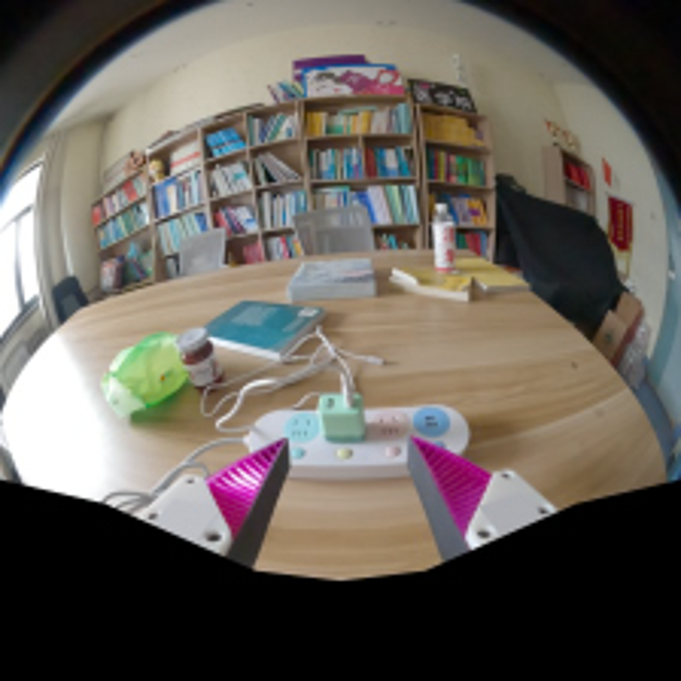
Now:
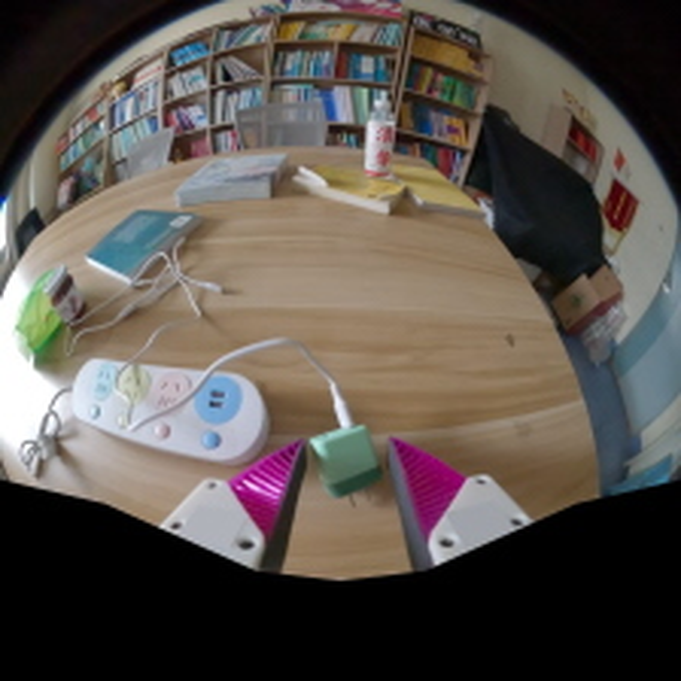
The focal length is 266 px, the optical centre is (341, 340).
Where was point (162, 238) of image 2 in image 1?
[299, 324]
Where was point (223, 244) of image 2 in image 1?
[359, 331]
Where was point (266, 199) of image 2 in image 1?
[371, 296]
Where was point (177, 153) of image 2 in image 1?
[231, 257]
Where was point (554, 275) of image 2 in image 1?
[586, 322]
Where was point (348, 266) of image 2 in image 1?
[462, 339]
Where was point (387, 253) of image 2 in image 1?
[482, 328]
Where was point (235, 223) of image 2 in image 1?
[358, 316]
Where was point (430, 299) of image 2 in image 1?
[520, 352]
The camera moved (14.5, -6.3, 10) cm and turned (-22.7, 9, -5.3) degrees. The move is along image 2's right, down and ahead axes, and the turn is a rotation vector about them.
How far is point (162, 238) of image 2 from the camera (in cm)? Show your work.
In image 1: (299, 324)
Lens distortion: too large to triangulate
Depth by eye ≈ 33.1 cm
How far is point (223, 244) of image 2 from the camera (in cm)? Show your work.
In image 1: (359, 331)
Lens distortion: too large to triangulate
Depth by eye ≈ 35.4 cm
